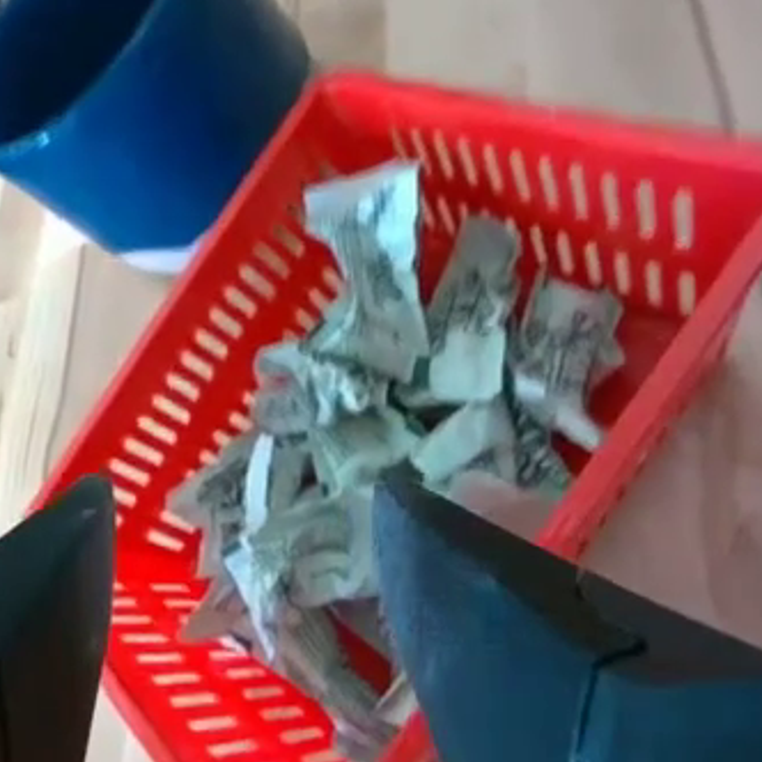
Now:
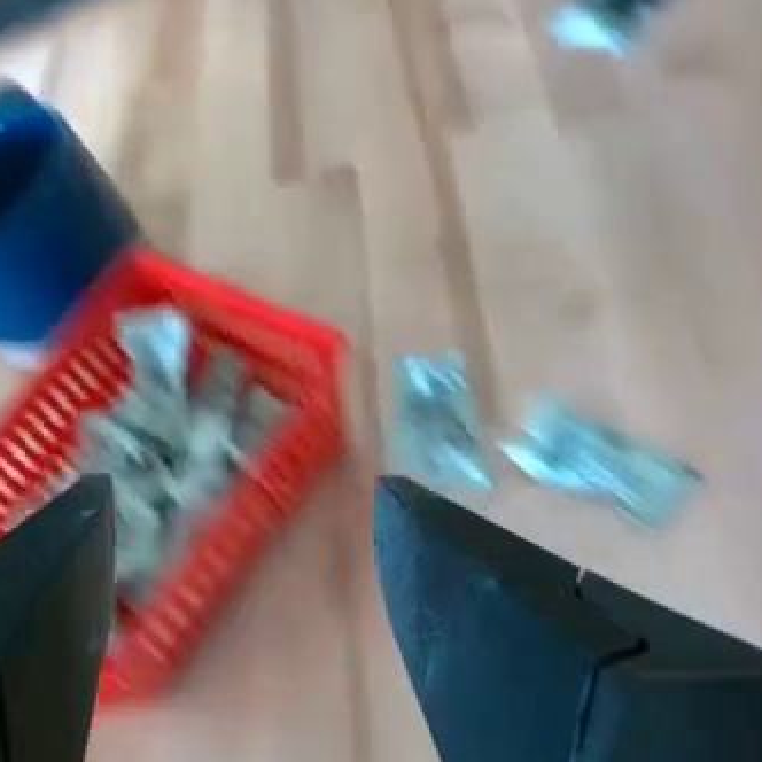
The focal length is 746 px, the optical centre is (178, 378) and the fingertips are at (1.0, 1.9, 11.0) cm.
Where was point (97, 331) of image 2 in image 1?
[273, 212]
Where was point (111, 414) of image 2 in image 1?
[305, 336]
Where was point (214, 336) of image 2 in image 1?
[464, 200]
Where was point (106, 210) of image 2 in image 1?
[265, 29]
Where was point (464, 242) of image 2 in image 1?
out of view
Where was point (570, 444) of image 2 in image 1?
out of view
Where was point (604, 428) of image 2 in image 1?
out of view
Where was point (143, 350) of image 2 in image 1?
[351, 236]
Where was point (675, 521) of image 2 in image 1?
out of view
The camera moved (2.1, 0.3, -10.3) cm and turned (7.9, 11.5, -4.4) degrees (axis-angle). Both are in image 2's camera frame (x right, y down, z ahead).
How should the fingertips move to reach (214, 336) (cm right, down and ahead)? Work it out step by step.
In image 1: (464, 200)
Lens distortion: small
With the camera's turn undone = (464, 200) rotated by (-7.9, -11.5, 4.4) degrees = (306, 328)
Disparity in x = 306 - 214 = 92 px
Pixels from centre = 306 - 178 = 128 px
Depth = (focal length * move right - pixels from centre * move ahead) / disparity = (746 * 2.1 - 128 * (-10.3)) / 92 = (1566.6 - (-1318.4)) / 92 = 2885 / 92 = 31.4 cm
Right of the camera = (x - centre x) * depth / focal length = (214 - 178) * 31.4 / 746 = 1.5 cm
Down from the camera = (y - centre y) * depth / focal length = (336 - 378) * 31.4 / 746 = -1.8 cm
Offset = (right, down, depth) - fingertips = (1.5, -1.8, 31.4) - (1.0, 1.9, 11.0) = (0.5, -3.7, 20.4) cm
Would the fingertips close on that exact spot? no
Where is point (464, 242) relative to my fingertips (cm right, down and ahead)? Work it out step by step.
In image 1: out of view, so can't triangulate
Depth ~ 30.7 cm
Right of the camera = (x - centre x) * depth / focal length = (464 - 178) * 30.7 / 746 = 11.8 cm
Down from the camera = (y - centre y) * depth / focal length = (242 - 378) * 30.7 / 746 = -5.6 cm
Offset = (right, down, depth) - fingertips = (11.8, -5.6, 30.7) - (1.0, 1.9, 11.0) = (10.8, -7.5, 19.7) cm
Would the fingertips close on that exact spot? no
